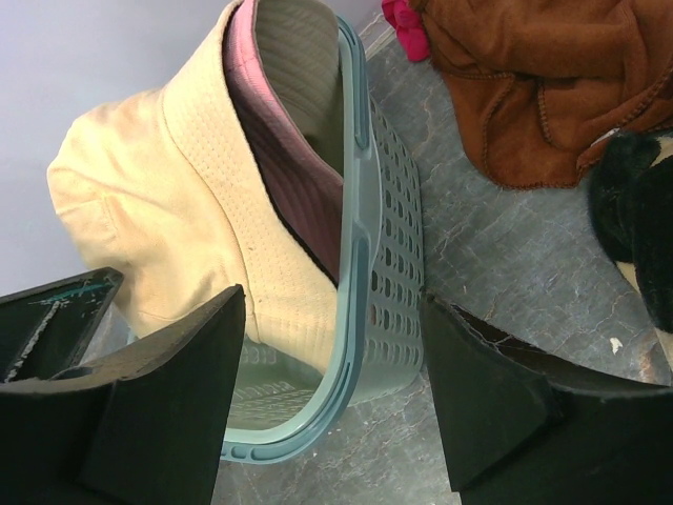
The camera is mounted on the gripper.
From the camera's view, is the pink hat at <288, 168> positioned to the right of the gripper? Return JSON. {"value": false}
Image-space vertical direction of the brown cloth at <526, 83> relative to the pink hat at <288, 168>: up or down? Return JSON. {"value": "up"}
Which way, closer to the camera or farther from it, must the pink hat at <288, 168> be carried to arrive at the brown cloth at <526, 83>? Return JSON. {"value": "farther"}
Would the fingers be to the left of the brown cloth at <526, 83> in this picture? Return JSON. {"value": true}
